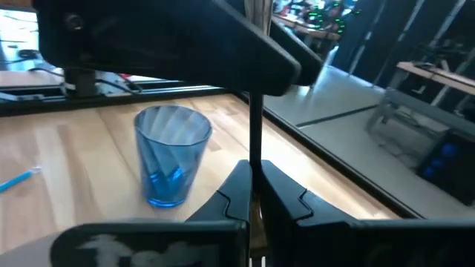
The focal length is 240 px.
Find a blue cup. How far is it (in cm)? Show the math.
Pixel: (174, 130)
Edges: (170, 105), (182, 201)
Size in pixels = sqrt((182 - 170)**2 + (201 - 105)**2) = 97 px
Real size ~ 12.8 cm
Distance from the camera = focal length * real size / size in pixels = 240 * 12.8 / 97 = 31.7 cm
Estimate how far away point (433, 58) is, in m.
2.72
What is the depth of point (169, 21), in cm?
6.8
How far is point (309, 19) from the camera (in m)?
3.28
